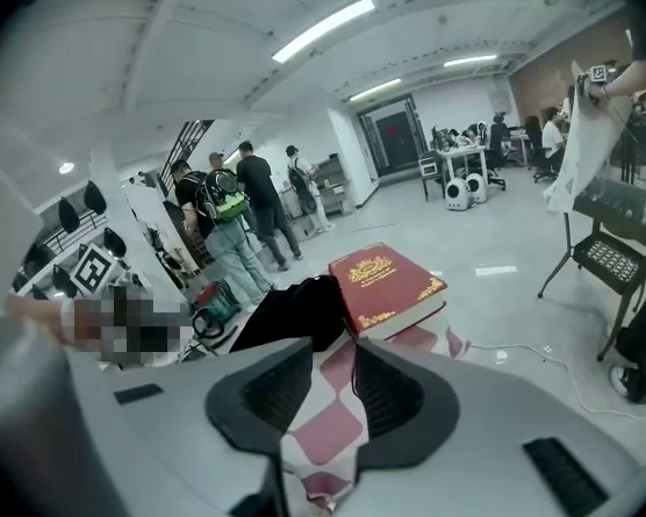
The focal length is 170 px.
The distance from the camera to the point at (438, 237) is 1.6m.
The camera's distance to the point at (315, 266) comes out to 2.2m.
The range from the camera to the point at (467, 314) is 0.8m.
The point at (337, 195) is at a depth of 3.6m.
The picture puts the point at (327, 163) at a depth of 3.6m.
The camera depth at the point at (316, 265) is 2.2m.
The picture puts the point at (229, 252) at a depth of 1.6m.
